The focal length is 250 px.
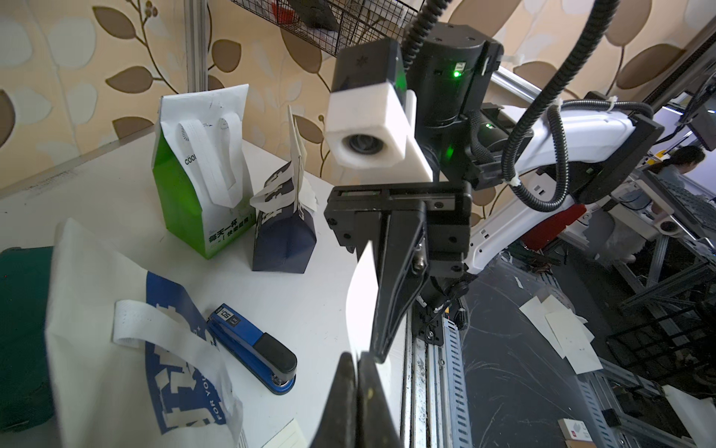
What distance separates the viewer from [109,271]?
0.628 ft

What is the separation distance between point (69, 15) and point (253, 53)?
334 millimetres

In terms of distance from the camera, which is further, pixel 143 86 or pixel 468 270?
pixel 143 86

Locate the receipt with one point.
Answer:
(362, 302)

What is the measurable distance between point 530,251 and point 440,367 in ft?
2.122

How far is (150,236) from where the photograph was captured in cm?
43.8

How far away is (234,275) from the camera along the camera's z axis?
0.451 meters

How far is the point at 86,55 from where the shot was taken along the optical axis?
44.9 centimetres

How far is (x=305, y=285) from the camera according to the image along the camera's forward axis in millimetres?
492

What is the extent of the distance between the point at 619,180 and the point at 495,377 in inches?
15.91

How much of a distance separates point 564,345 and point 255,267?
2.577 feet

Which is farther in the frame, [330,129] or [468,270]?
[468,270]

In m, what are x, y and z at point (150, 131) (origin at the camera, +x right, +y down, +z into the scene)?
(-0.513, -0.213, 0.617)

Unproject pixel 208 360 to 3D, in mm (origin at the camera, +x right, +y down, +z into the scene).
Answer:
(-149, 128, 250)

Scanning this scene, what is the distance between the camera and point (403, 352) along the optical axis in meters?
0.481

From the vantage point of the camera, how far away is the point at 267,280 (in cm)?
47.0

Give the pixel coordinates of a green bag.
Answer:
(194, 202)

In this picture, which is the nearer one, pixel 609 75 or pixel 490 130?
pixel 490 130

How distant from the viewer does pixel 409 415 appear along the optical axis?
411 mm
